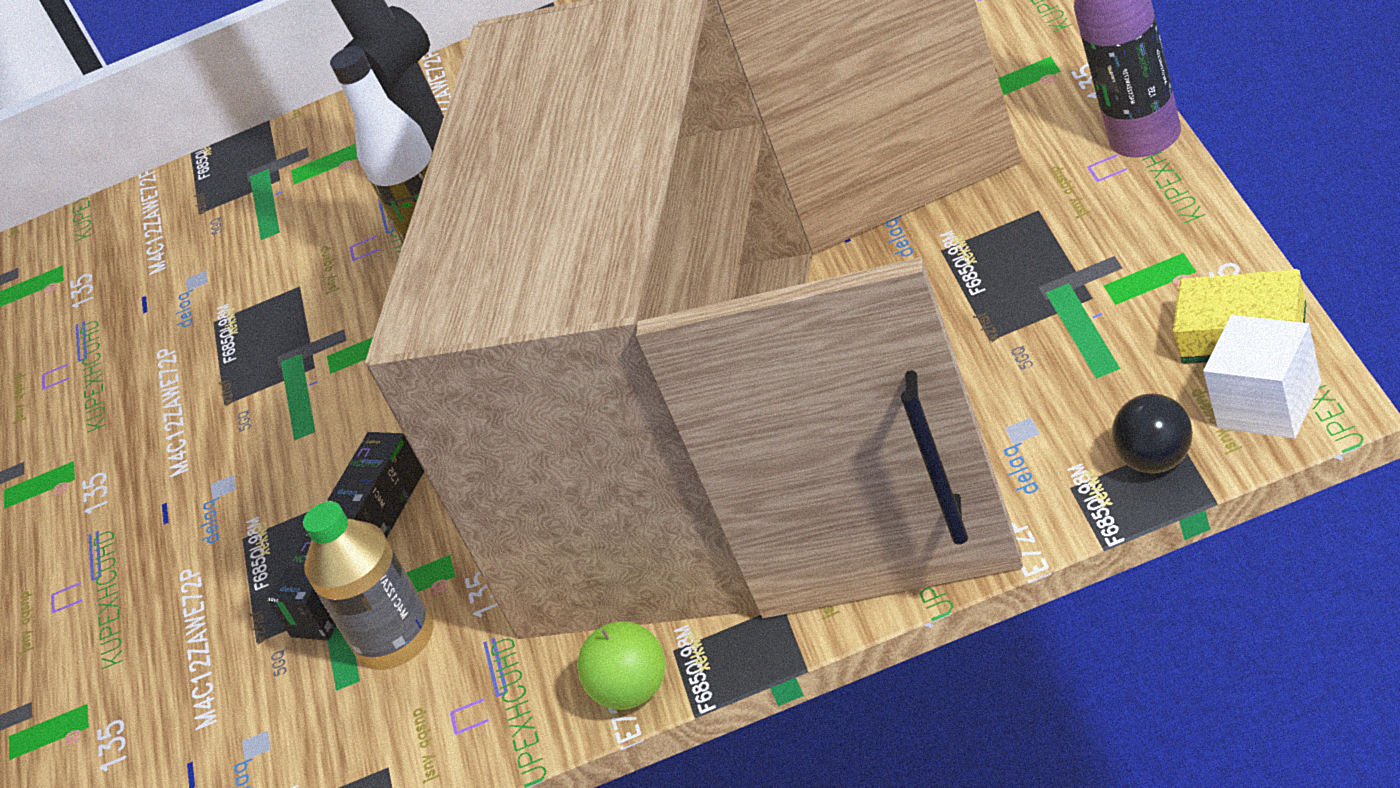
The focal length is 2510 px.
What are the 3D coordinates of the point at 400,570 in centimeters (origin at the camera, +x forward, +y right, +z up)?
(186.8, -22.3, -13.1)

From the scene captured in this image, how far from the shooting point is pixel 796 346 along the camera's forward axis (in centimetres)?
162.6

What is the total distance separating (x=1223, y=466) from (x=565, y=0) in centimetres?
99.7

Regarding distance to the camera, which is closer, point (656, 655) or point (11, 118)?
point (656, 655)

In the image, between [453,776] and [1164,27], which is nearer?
[453,776]

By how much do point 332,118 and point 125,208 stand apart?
224 millimetres

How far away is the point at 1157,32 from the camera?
6.539 ft

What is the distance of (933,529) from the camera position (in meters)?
1.74

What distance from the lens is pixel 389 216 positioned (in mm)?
2191

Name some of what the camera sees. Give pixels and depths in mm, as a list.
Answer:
- sponge [1227, 299]: 1843 mm
- bottle [365, 589]: 1839 mm

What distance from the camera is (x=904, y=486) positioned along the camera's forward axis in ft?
5.61

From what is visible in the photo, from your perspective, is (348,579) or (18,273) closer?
(348,579)

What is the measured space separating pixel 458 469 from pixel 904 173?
51.7 centimetres

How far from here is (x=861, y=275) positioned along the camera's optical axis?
1.59 m

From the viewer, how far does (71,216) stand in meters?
2.51

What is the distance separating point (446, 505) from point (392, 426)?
1.111 feet

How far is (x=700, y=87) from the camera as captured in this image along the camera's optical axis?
6.483 ft

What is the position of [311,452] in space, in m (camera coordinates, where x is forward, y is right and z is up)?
(2.112, -0.327, -0.049)
